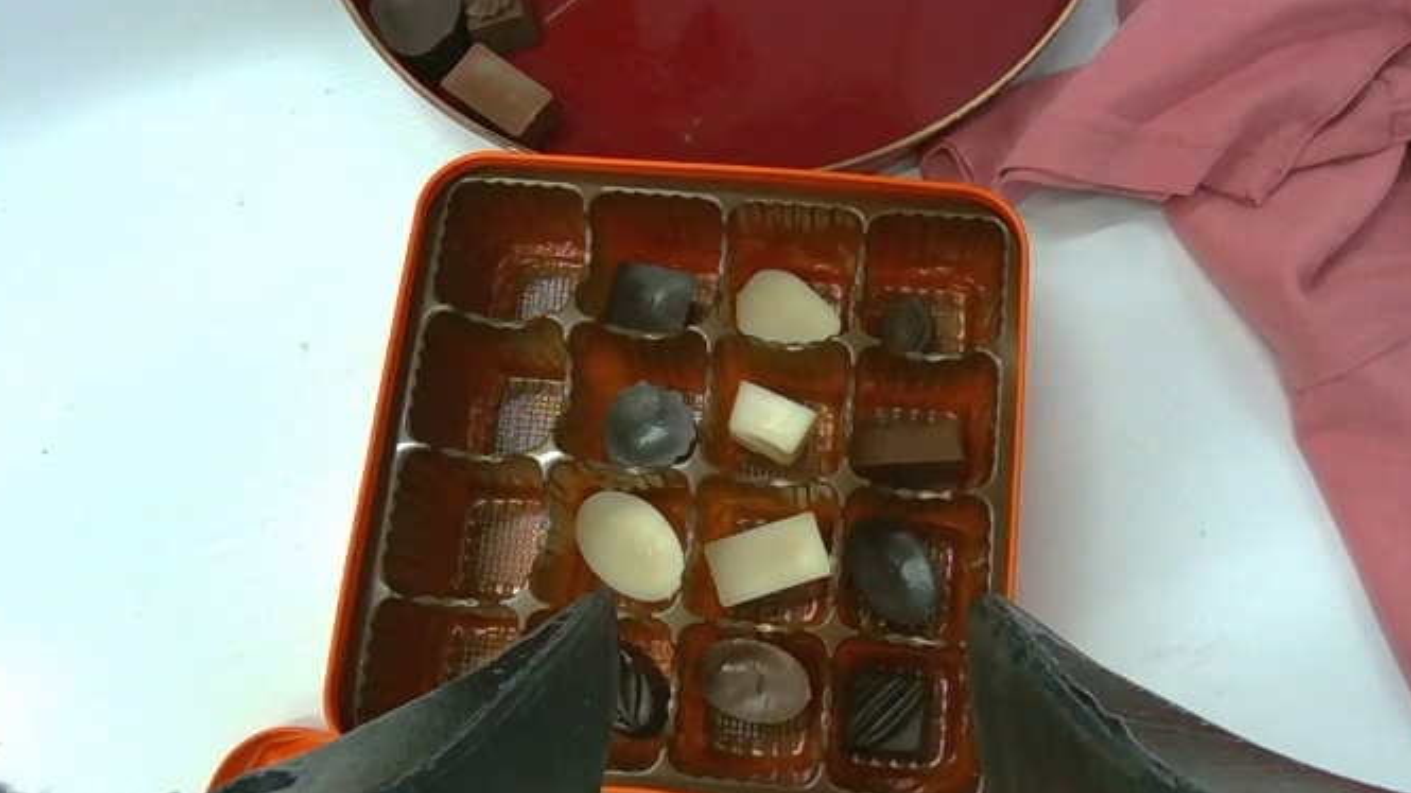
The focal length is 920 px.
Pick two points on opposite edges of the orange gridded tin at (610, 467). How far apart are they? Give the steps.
True span ≈ 18.3 cm
Edge pixels: (372, 438), (1016, 517)
Span in the image = √((1016 − 372)² + (517 − 438)²) = 649 px
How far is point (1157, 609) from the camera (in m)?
0.302
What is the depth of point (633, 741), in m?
0.268
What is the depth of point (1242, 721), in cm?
29.5
